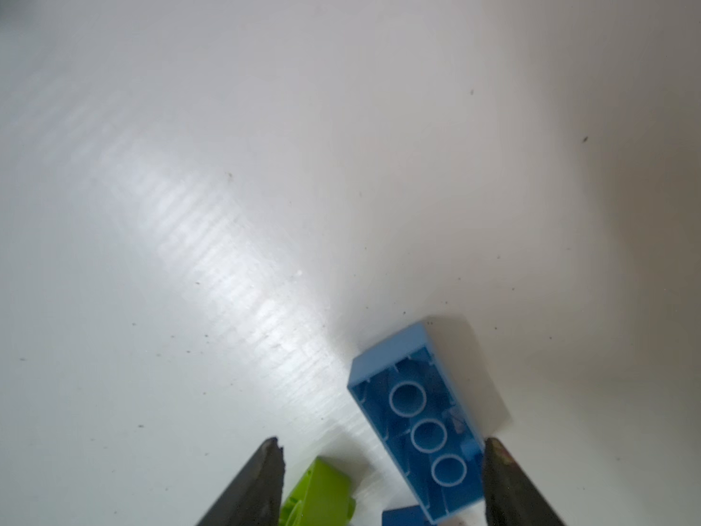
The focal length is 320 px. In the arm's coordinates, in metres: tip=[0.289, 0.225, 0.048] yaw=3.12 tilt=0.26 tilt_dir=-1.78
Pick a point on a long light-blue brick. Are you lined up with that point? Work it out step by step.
Long light-blue brick: at (417, 424)
Spot straight below the gripper: (379, 421)
Offset right in the image: about 0.014 m
Offset up in the image: about 0.000 m
Image right, in the arm's axes = (cos(yaw), sin(yaw)) = (cos(3.12), sin(3.12)) = (-1.000, 0.022)
Image up, in the arm's axes = (-sin(yaw), cos(yaw)) = (-0.022, -1.000)
Move = offset right * image right + offset up * image up = 0.014 * (-1.000, 0.022) + 0.000 * (-0.022, -1.000) = (-0.014, 0.000) m
Target = tip + move = (0.289, 0.225) + (-0.014, 0.000) = (0.275, 0.225) m
Distance to move = sqrt((-0.014)^2 + 0.000^2) = 0.014 m
Lined up (within 0.02 m)? 0.014 < 0.02, so yes
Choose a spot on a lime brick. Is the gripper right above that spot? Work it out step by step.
Lime brick: at (314, 518)
Spot straight below the gripper: (379, 421)
Offset right in the image: about -0.024 m
Offset up in the image: about -0.038 m
Image right, in the arm's axes = (cos(yaw), sin(yaw)) = (cos(3.12), sin(3.12)) = (-1.000, 0.022)
Image up, in the arm's axes = (-sin(yaw), cos(yaw)) = (-0.022, -1.000)
Move = offset right * image right + offset up * image up = -0.024 * (-1.000, 0.022) + (-0.038) * (-0.022, -1.000) = (0.025, 0.037) m
Target = tip + move = (0.289, 0.225) + (0.025, 0.037) = (0.314, 0.262) m
Distance to move = sqrt(0.025^2 + 0.037^2) = 0.045 m
Lined up (within 0.02 m)? 0.045 >= 0.02, so no
